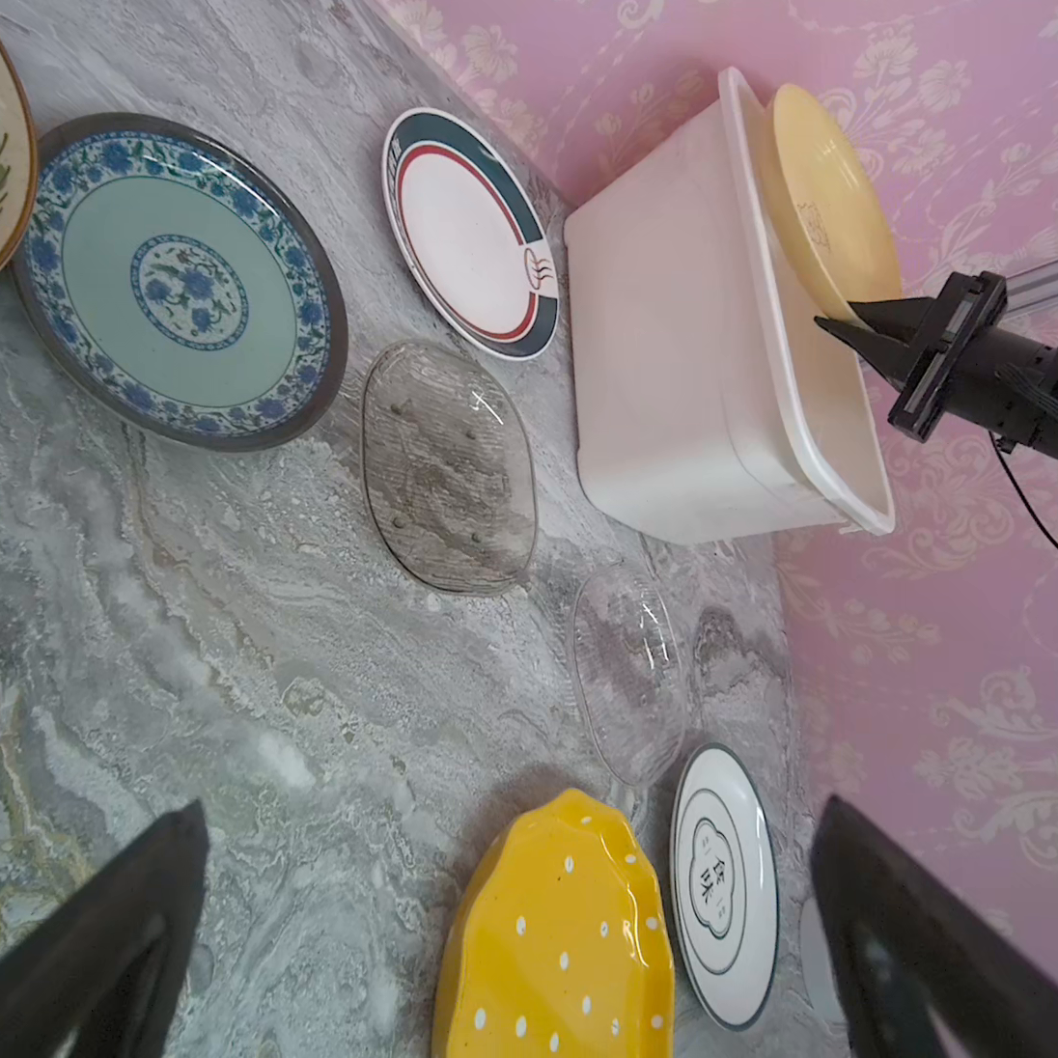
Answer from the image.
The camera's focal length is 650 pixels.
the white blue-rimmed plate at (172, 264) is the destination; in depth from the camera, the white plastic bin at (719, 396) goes closer
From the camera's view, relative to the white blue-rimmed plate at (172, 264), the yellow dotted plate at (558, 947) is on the right.
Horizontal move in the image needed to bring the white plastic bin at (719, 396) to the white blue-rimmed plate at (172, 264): left.
